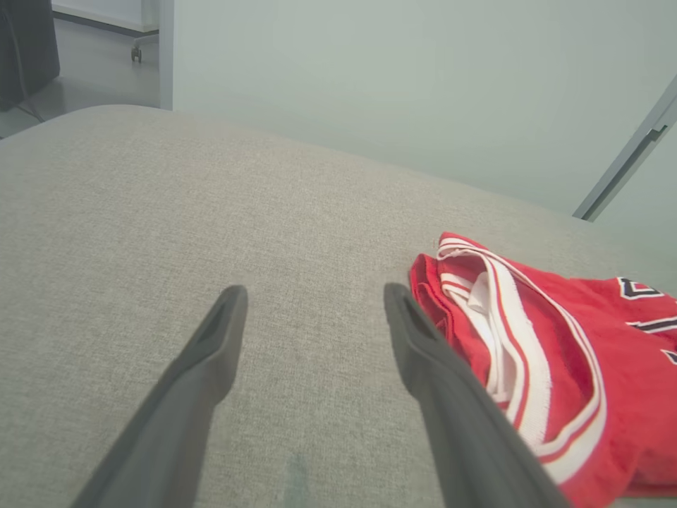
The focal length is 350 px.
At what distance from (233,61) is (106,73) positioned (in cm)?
149.8

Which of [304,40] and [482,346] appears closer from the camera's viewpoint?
[482,346]

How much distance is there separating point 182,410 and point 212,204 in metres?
0.230

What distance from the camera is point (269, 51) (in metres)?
0.623

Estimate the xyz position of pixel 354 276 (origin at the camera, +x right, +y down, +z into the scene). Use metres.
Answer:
(0.010, 0.016, 0.249)

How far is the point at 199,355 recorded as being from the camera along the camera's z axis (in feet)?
0.255

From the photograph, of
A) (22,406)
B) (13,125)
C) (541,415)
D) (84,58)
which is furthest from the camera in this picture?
(84,58)

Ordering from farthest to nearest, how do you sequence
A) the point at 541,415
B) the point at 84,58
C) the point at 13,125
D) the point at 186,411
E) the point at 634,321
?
the point at 84,58 > the point at 13,125 > the point at 634,321 > the point at 541,415 > the point at 186,411

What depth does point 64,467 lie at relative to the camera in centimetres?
13.1

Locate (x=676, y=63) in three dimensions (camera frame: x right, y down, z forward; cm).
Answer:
(62.3, -35.0, 62.6)

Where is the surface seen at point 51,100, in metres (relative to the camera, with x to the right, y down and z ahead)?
(-1.183, -0.634, 1.315)

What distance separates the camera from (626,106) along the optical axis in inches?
26.48

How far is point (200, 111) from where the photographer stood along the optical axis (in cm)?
69.7

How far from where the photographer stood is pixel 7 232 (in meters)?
0.202

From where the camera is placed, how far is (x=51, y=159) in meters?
0.275

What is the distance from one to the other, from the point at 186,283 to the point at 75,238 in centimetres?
8.2

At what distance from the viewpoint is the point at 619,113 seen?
0.682 m

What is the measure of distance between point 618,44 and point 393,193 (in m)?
0.587

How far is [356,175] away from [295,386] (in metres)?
0.270

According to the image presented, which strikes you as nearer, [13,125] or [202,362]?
[202,362]

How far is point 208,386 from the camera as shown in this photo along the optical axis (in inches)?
2.95

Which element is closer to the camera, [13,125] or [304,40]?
[304,40]

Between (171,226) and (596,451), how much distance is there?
0.271 meters
